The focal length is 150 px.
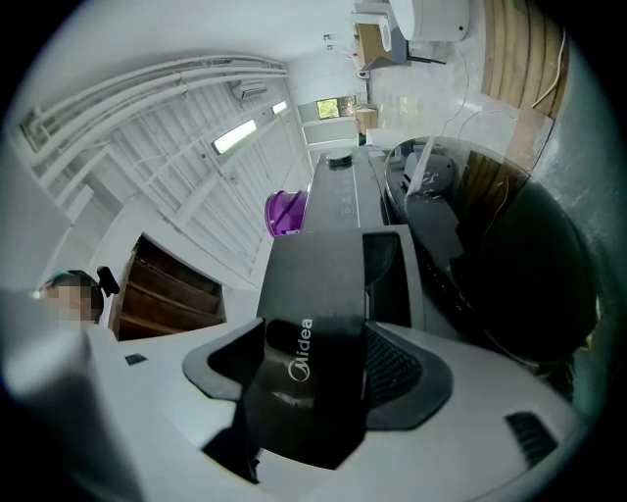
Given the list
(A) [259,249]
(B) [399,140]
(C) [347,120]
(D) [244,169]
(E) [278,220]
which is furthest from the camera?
(C) [347,120]

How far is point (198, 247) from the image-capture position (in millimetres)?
1432

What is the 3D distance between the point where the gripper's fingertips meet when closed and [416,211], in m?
0.187

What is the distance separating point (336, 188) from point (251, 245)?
2774 mm

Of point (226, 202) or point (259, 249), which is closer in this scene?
point (226, 202)

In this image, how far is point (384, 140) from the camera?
1958 millimetres

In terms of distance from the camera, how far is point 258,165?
110.19 inches

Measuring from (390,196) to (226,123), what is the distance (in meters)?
2.961

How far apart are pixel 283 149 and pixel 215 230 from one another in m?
3.255

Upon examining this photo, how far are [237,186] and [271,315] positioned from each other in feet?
9.190

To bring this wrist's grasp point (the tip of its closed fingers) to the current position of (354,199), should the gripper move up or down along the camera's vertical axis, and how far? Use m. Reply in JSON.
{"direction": "up", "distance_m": 0.145}

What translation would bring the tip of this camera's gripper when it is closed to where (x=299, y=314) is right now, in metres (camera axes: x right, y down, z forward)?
(-0.004, -0.005, 0.003)

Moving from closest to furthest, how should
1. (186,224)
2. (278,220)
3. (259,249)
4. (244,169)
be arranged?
(278,220)
(186,224)
(244,169)
(259,249)

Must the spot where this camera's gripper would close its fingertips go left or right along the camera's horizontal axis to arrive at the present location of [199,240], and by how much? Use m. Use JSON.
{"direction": "left", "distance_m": 1.297}

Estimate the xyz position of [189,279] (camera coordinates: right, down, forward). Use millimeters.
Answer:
(-1491, 337, 1466)

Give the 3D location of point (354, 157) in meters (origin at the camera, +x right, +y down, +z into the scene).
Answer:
(0.102, -0.239, 0.333)

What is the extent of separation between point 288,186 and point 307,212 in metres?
4.439

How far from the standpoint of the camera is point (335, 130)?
4.124 meters

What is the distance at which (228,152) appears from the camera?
6.398 feet

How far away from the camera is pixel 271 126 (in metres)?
2.792

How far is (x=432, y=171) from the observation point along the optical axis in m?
0.184

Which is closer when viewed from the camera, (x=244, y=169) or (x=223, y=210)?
(x=223, y=210)

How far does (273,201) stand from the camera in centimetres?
43.0

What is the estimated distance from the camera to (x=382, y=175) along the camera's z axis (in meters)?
0.265

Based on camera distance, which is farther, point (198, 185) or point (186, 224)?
point (198, 185)

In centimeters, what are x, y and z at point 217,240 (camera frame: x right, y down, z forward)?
(-141.5, -16.4, 197.3)

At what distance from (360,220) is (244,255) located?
8.857 feet
